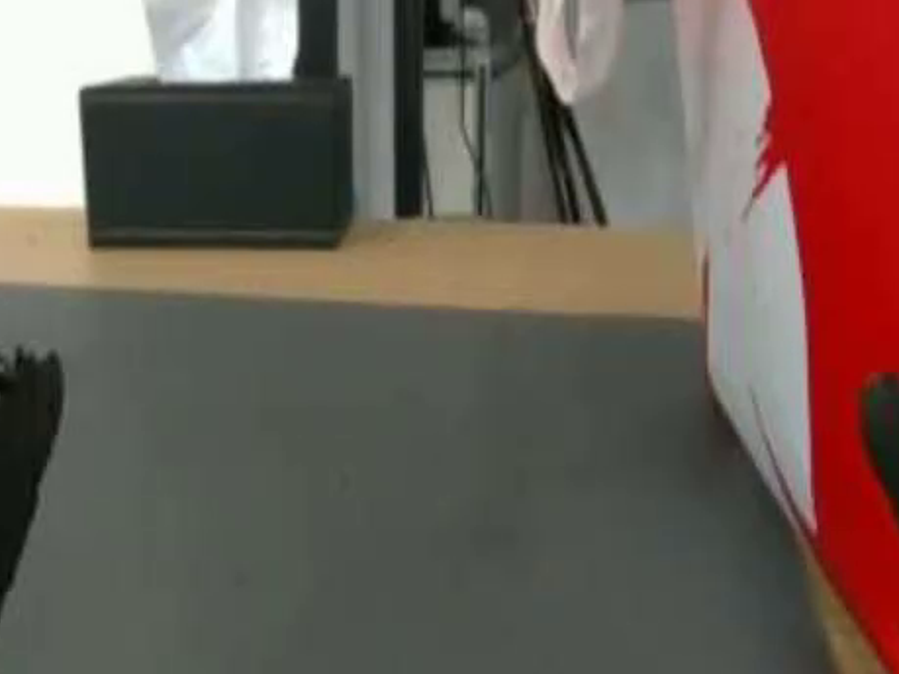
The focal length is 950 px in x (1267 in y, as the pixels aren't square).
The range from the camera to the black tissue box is 73.7 centimeters.
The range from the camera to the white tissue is 76.8 centimeters.
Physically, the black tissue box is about 21.0 centimeters in length.
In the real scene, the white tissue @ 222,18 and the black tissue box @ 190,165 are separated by 10.1 centimeters, point to point.
